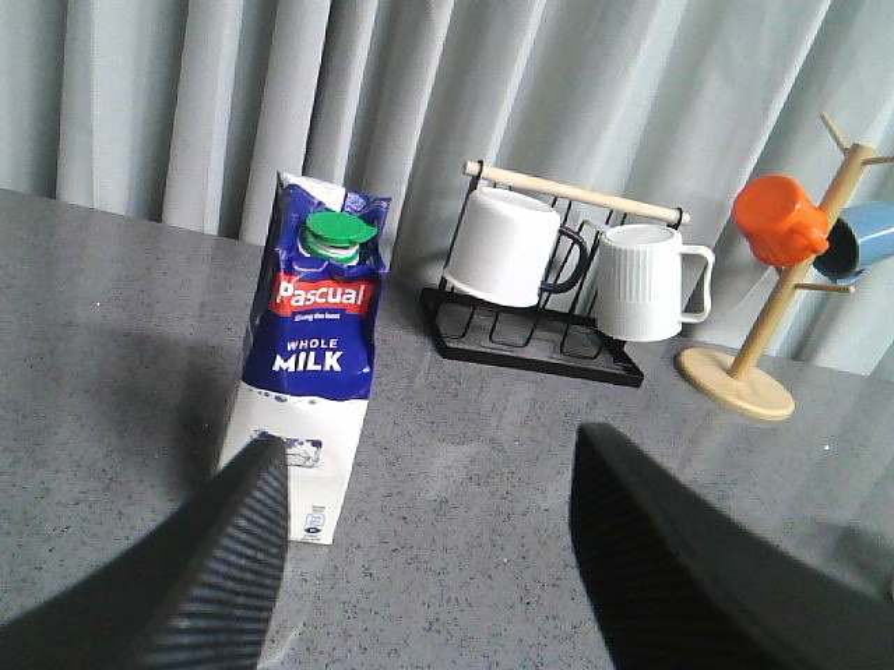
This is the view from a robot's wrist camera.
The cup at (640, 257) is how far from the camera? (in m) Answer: 0.647 metres.
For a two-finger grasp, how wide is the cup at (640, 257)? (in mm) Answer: 110 millimetres, roughly.
